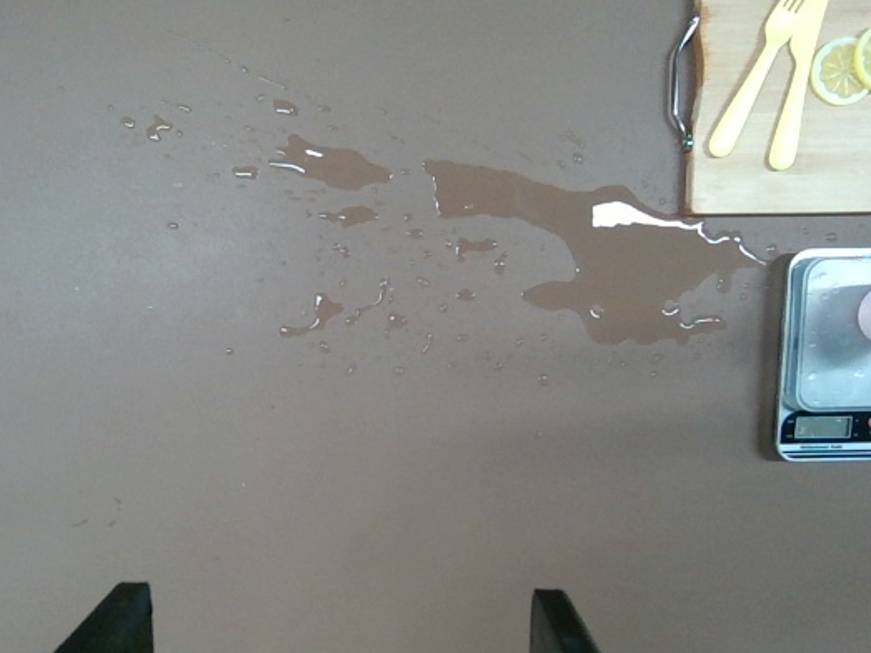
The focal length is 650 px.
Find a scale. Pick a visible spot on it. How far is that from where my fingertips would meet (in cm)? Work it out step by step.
Where the fingertips would meet: pixel (342, 624), depth ≈ 16.4 cm
Scale: pixel (841, 385), depth ≈ 59.7 cm
Ahead = object depth − fingertip depth = 59.7 − 16.4 = 43.3 cm
Right of the fingertips ≈ 43.8 cm
Down from the fingertips ≈ -5.7 cm
Straight-line distance = √(ahead² + right² + down²) = √(43.3² + 43.8² + (-5.7)²) = 61.9 cm
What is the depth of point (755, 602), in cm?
66.5
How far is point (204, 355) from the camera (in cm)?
62.4
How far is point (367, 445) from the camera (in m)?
0.64
